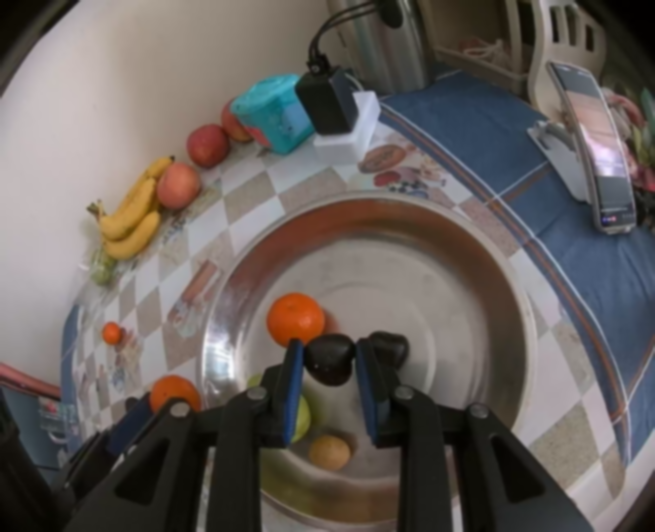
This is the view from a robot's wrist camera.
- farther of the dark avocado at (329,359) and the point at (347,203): The point at (347,203).
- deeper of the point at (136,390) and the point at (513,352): The point at (136,390).
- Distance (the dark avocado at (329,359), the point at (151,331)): 10.8 inches.
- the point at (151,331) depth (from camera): 10.4 inches.
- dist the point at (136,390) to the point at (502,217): 17.7 inches.
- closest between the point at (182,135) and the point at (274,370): The point at (274,370).
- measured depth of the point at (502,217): 6.5 inches.
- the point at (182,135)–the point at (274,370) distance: 18.6 inches.
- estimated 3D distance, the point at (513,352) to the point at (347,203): 6.1 inches.
